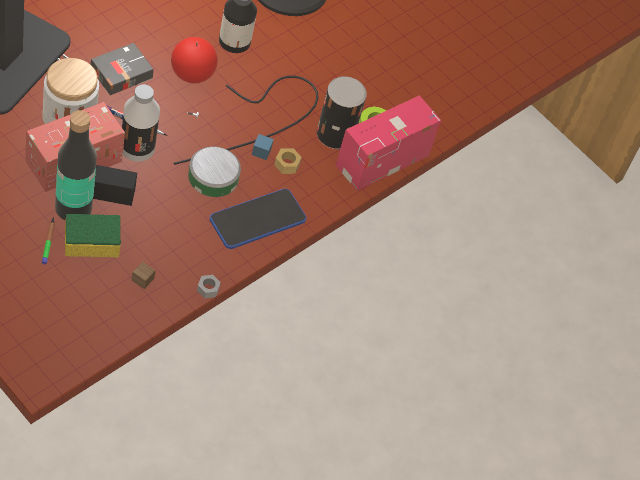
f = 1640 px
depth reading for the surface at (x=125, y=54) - 2.83 m
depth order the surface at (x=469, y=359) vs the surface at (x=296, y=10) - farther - the surface at (x=469, y=359)
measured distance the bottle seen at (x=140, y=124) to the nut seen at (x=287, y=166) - 0.26 m
